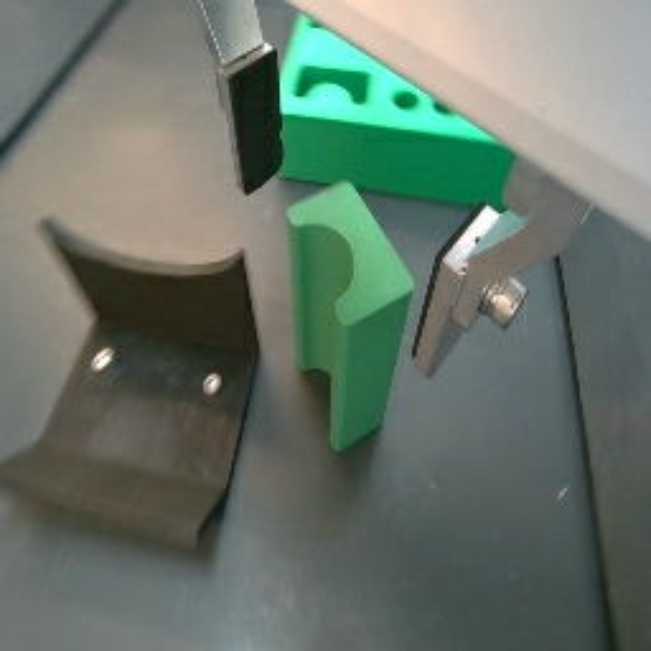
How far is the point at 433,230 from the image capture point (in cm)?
32.3

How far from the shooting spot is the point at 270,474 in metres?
0.236

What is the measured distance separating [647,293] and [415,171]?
16.7 centimetres

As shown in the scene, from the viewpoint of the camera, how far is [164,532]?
0.188m

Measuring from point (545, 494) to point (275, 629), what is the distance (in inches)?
6.40

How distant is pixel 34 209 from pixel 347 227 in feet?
0.992

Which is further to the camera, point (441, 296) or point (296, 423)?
point (296, 423)

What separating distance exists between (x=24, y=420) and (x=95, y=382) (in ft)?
0.155

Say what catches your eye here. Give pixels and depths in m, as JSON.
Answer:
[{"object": "block", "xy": [420, 164], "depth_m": 0.318}]

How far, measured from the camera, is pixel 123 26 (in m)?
0.478

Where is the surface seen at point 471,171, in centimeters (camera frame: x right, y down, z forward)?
(12.2, -9.2, 31.4)

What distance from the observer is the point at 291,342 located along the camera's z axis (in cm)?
27.7

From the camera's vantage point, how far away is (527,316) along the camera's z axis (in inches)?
11.23

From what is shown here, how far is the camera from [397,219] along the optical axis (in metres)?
0.329

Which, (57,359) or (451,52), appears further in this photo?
(57,359)

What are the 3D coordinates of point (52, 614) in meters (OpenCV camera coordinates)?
(-0.138, 0.113, 0.204)

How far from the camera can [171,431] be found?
0.241m
